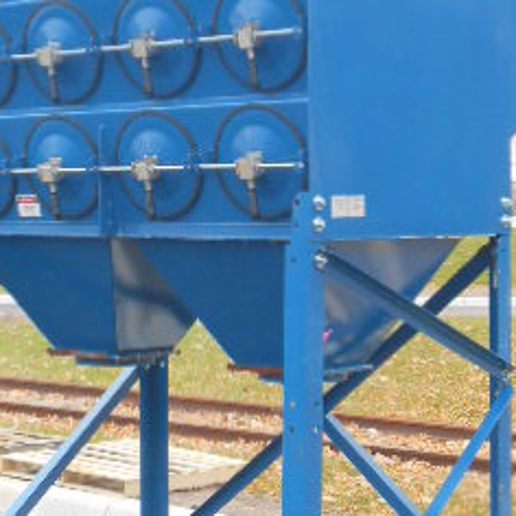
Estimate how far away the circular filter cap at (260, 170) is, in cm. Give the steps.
Edges: (258, 105), (258, 221)
Physical span ~ 39.1 cm
Apparent span = 221 - 105 = 116 px
Focal length ~ 1660 px
Depth = focal length * physical span / apparent span = 1660 * 39.1 / 116 = 559.5 cm
